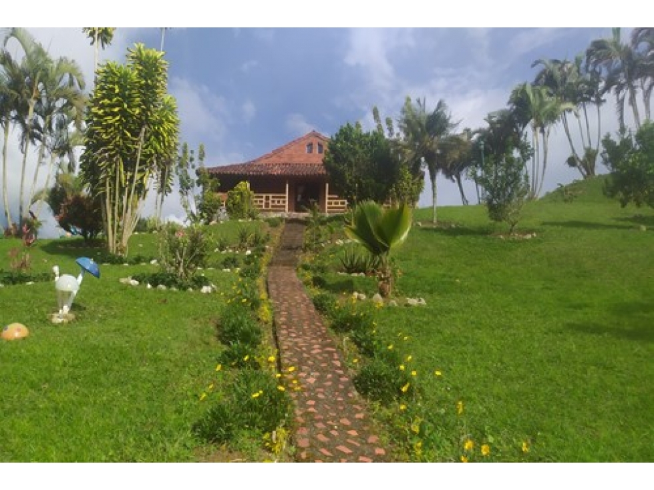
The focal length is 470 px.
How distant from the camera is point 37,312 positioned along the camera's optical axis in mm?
8180

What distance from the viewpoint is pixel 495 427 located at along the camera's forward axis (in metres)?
5.04

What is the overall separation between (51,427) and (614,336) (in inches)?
334

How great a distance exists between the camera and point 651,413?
5.47 metres

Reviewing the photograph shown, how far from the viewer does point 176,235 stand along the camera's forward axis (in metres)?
12.4

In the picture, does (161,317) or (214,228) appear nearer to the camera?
(161,317)

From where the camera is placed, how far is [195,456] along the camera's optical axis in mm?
4273

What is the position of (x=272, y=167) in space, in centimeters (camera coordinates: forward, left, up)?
(3050, 358, 509)

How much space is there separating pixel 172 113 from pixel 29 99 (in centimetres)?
1233

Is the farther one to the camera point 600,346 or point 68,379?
point 600,346

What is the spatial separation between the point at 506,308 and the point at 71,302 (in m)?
8.72

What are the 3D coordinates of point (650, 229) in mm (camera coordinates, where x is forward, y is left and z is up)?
(19656, -13623, 661)

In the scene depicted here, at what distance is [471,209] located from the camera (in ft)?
94.1

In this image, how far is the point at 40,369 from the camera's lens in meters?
5.73

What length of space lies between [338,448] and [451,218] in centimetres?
2228

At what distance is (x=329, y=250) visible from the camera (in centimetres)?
1775

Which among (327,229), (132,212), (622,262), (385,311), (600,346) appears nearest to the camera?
(600,346)

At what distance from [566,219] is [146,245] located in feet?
65.4

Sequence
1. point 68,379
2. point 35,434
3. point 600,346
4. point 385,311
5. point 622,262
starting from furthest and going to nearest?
point 622,262 > point 385,311 > point 600,346 > point 68,379 > point 35,434

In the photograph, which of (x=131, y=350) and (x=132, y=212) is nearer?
(x=131, y=350)

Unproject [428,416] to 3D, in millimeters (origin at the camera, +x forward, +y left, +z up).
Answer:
(5277, -1149, -1938)

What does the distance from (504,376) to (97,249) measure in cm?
1711

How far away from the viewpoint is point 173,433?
4547 millimetres
